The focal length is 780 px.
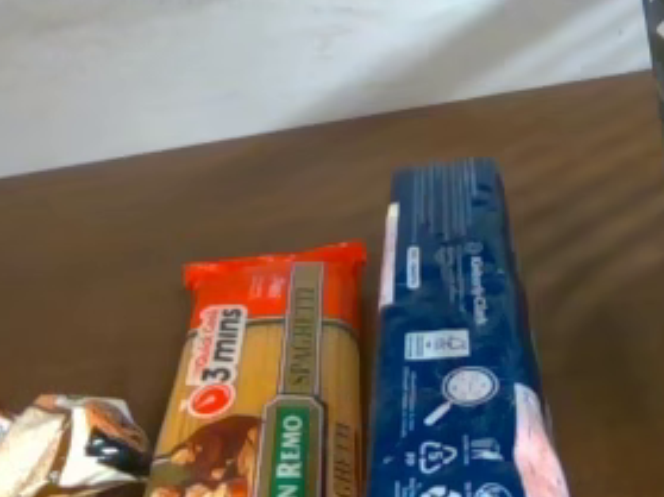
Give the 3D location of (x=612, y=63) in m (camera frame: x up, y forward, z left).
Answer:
(0.146, 0.591, -0.220)

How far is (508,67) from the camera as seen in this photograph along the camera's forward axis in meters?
0.60

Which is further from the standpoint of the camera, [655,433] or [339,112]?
[339,112]

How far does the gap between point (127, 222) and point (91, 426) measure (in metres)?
0.27

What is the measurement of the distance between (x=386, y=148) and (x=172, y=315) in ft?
0.69

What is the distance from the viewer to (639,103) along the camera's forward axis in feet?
1.79

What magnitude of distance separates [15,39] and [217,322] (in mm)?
376

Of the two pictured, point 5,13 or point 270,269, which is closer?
point 270,269

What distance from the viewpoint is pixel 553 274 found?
40.6 cm

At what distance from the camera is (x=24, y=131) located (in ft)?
2.19

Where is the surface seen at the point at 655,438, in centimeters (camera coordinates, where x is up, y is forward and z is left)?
(-7.5, 30.6, -12.8)

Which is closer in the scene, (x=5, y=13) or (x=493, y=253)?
(x=493, y=253)

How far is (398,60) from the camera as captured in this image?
1.985 feet

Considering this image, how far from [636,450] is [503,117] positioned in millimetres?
326

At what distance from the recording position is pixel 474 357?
0.26m

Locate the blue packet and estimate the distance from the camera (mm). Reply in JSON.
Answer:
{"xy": [470, 419], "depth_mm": 233}

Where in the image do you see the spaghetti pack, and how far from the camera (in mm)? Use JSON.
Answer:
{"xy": [270, 467], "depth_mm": 297}

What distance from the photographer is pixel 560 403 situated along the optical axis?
332mm

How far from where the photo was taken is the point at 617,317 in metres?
0.37
